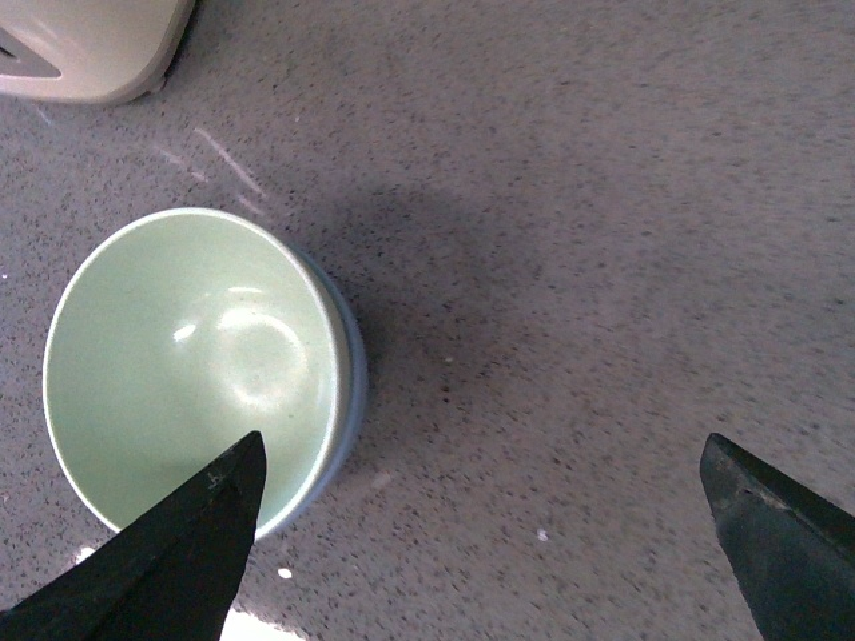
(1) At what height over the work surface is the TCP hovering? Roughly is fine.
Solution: The tips are 6 inches up.
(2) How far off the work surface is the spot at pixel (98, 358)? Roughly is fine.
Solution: It's 2 inches up.
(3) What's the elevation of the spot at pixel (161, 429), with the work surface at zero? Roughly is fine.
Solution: It's 1 inch up.
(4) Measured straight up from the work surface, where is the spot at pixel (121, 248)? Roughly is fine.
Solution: It's 3 inches up.
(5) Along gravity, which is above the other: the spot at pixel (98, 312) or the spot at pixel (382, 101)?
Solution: The spot at pixel (98, 312) is higher.
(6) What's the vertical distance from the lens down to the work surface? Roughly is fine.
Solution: The camera is at 10 inches.
